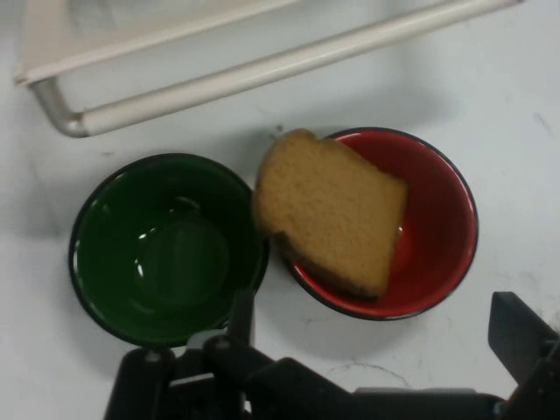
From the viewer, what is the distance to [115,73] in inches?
20.44

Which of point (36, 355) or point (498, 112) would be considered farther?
point (498, 112)

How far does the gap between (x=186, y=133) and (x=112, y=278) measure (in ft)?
0.496

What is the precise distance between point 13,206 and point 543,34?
0.528 meters

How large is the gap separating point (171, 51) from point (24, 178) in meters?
0.184

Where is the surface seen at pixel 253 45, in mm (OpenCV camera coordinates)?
(-27, -164, 528)

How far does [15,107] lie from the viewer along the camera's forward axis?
507mm

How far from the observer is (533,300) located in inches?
17.50

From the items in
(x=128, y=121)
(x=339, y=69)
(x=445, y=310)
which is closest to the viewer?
(x=128, y=121)

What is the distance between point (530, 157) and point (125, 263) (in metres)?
0.372

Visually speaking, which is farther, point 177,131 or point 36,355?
point 177,131

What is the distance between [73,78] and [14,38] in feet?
0.257

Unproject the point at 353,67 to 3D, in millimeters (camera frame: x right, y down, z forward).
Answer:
(71, -138, 518)

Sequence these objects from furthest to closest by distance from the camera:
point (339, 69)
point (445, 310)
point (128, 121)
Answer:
point (339, 69)
point (445, 310)
point (128, 121)

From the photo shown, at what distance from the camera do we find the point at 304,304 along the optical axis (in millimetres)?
445

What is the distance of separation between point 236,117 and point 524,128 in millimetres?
268

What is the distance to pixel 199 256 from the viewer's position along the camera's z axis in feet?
1.497

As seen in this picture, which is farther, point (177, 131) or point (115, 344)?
point (177, 131)

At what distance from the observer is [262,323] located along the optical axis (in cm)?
44.1

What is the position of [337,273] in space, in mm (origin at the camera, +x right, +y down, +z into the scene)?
(43, 49, 404)

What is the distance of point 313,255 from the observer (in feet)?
1.299

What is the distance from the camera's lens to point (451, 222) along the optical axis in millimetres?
423

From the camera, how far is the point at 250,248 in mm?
428
